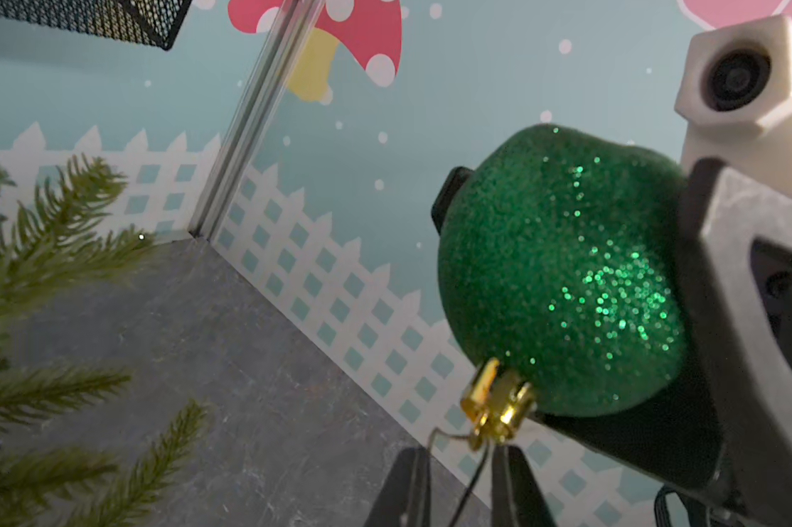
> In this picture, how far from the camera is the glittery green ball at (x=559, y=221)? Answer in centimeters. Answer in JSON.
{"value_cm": 7.7}
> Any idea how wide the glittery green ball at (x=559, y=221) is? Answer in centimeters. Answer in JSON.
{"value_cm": 4.1}
